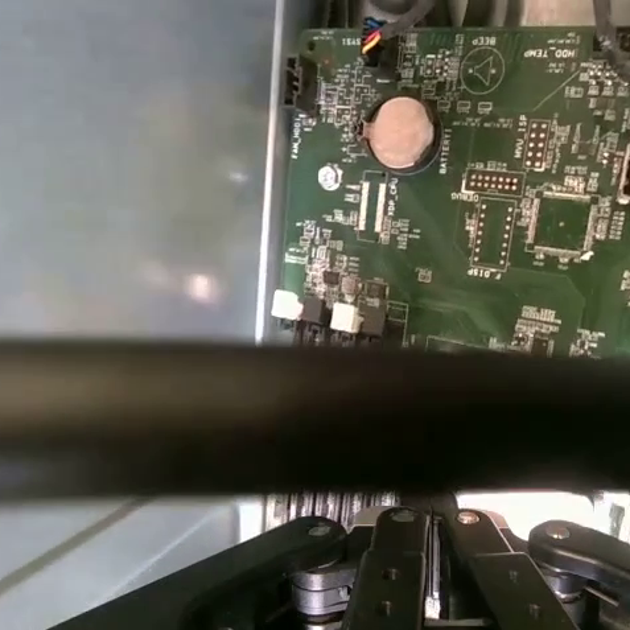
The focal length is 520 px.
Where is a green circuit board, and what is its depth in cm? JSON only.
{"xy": [515, 246], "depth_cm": 14.9}
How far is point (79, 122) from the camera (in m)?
0.106
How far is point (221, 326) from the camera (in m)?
0.164
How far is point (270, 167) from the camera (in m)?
0.169
